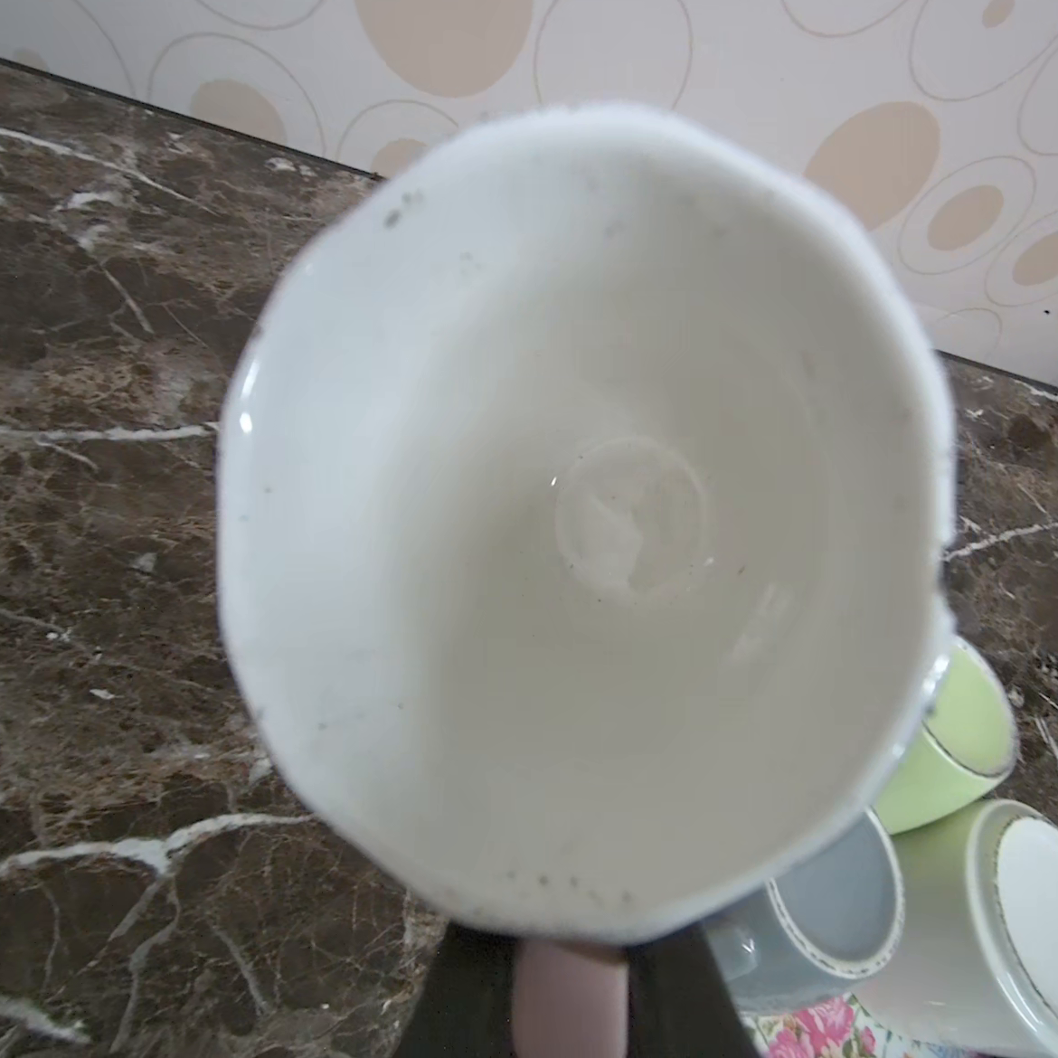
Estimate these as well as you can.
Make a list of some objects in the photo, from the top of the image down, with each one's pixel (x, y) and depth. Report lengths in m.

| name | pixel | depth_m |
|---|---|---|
| light green cup | [966, 746] | 0.222 |
| white mug | [832, 921] | 0.174 |

